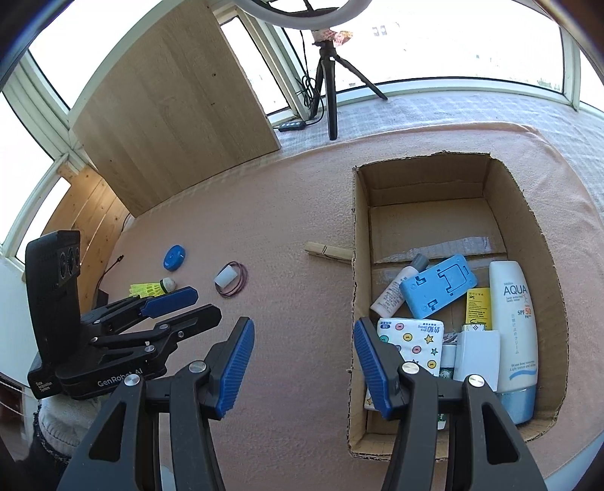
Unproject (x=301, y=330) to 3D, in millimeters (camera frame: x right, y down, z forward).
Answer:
(-2, 69, 230)

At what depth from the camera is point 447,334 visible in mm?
169

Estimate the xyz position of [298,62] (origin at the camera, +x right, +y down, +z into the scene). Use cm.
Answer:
(-1.2, -42.4, 36.1)

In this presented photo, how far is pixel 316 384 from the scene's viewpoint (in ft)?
0.647

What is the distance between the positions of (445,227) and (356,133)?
0.257m

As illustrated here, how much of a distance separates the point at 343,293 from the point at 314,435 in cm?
14.5

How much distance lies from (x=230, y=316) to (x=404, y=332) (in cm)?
20.4

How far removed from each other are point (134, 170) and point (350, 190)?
57.3 cm

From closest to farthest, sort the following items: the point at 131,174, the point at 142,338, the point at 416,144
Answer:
the point at 142,338
the point at 416,144
the point at 131,174

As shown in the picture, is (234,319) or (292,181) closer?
(234,319)

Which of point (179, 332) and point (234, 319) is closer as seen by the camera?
point (179, 332)

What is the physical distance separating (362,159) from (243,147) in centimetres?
25.6

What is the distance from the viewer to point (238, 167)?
0.460m

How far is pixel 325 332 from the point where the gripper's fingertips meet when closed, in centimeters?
9.9

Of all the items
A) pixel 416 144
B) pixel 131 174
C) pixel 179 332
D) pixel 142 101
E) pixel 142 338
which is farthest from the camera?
pixel 131 174

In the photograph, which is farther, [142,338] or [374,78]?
[374,78]

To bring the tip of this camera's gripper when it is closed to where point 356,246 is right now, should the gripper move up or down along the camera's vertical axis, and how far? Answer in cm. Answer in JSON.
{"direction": "up", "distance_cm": 5.0}

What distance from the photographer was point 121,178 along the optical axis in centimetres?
49.2

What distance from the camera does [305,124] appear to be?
445 millimetres

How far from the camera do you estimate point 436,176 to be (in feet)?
0.693

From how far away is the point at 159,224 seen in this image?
49.8 cm

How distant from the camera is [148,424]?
0.169 ft

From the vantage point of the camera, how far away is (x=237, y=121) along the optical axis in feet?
1.268

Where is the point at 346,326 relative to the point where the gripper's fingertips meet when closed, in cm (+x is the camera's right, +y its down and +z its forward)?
(4.0, 2.5, 8.6)

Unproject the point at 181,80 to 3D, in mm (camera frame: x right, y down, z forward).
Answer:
(-242, -360, 307)

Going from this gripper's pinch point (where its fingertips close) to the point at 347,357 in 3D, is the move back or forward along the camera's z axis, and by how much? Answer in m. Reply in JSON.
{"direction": "forward", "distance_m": 0.071}

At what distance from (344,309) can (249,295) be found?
12.0 centimetres
